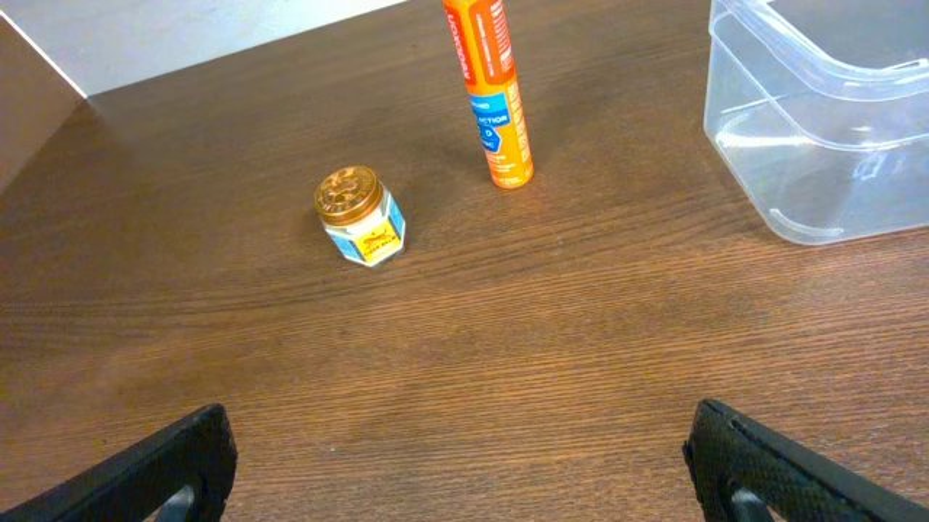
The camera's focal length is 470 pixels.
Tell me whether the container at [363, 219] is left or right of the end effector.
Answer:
left
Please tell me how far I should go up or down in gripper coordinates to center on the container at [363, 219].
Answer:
22 millimetres down
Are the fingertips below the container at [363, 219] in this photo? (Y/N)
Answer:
Y
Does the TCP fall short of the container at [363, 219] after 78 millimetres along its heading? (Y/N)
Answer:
Y
